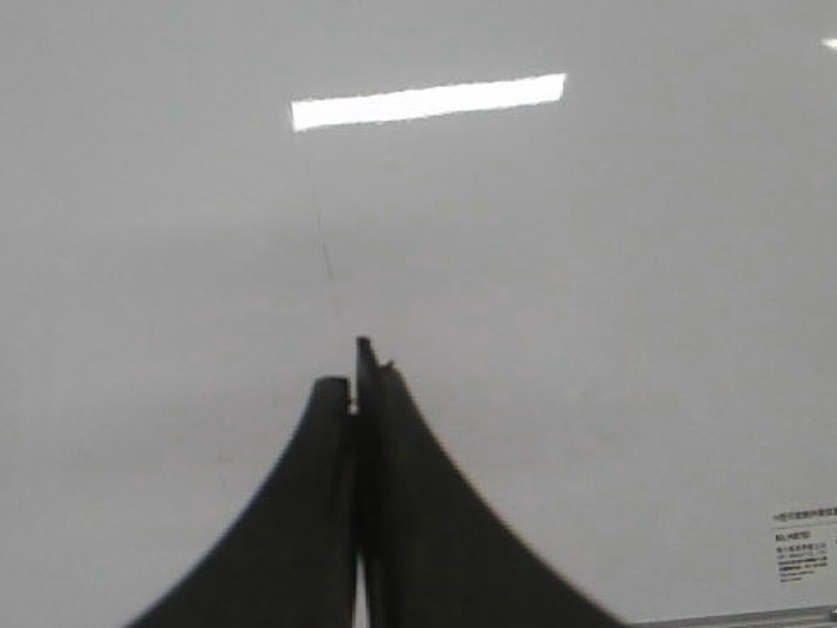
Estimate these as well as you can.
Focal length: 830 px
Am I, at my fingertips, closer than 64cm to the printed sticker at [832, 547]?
yep
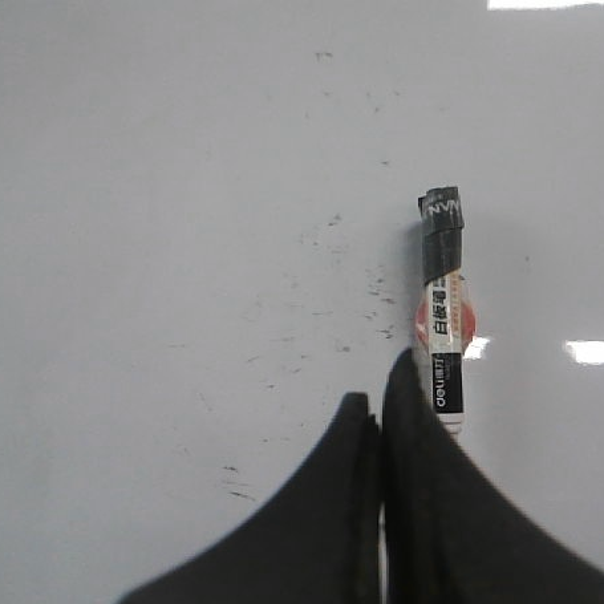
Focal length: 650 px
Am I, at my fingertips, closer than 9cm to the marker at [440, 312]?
nope
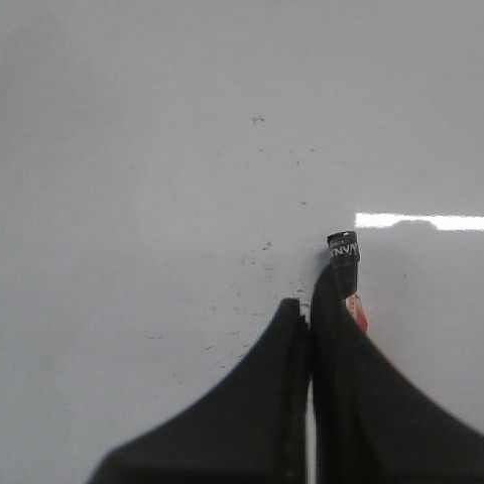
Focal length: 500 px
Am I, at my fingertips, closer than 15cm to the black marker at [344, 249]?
nope
